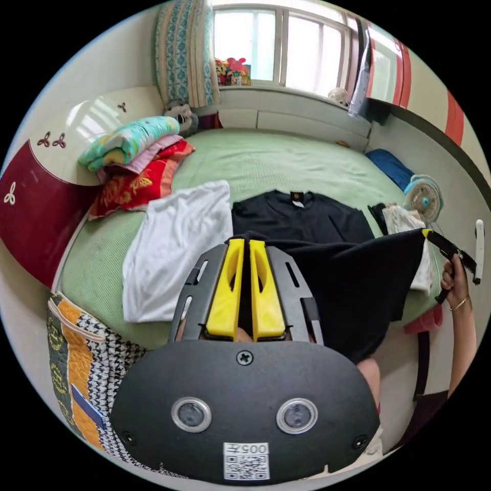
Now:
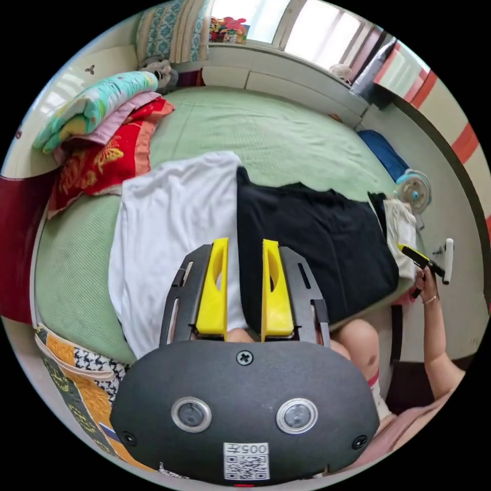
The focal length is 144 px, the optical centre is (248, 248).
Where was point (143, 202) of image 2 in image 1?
[159, 214]
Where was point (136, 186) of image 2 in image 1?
[157, 204]
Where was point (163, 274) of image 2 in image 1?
[160, 257]
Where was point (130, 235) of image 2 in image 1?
[146, 233]
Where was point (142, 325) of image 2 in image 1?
[135, 288]
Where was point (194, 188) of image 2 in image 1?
[193, 206]
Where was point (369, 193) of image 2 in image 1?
[369, 207]
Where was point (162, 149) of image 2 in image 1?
[181, 181]
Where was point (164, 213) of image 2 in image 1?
[171, 221]
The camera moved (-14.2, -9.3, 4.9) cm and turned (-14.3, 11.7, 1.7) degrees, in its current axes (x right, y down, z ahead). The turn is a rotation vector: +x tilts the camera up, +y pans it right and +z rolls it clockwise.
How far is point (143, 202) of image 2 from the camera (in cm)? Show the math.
In image 1: (159, 214)
Lens distortion: too large to triangulate
Depth ≈ 26.6 cm
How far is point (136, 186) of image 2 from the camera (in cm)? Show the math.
In image 1: (157, 204)
Lens distortion: too large to triangulate
Depth ≈ 27.7 cm
